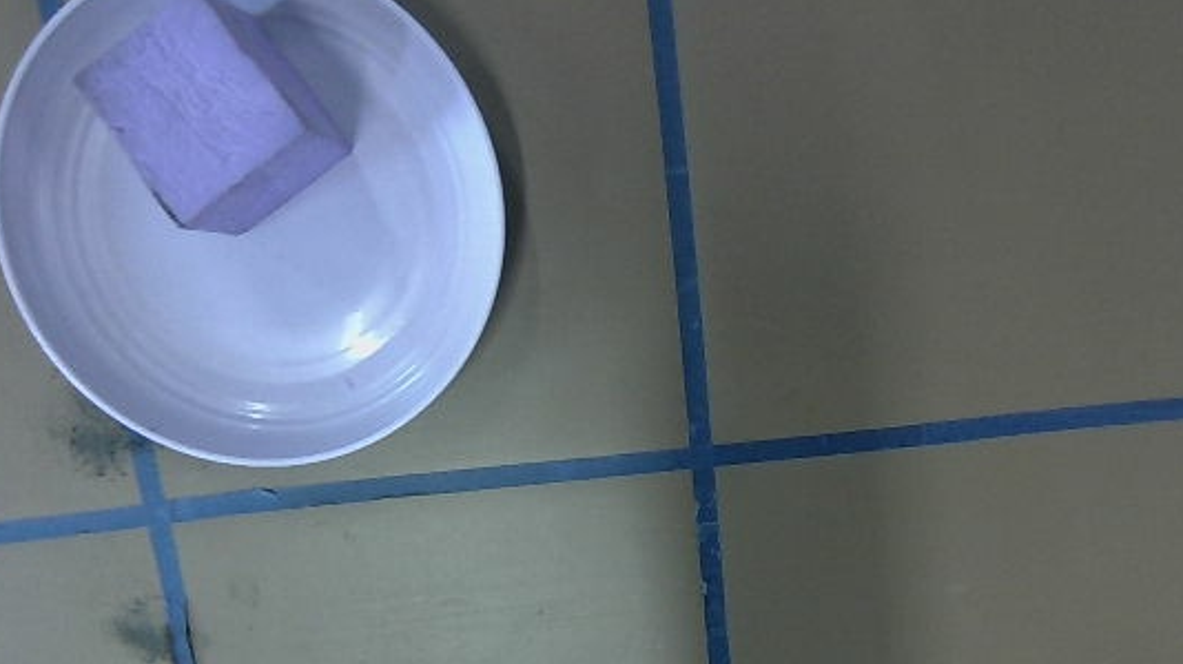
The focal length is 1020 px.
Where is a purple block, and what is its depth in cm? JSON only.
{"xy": [222, 127], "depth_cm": 35.6}
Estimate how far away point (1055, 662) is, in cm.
47.6
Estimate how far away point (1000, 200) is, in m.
0.433
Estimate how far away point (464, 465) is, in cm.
45.0
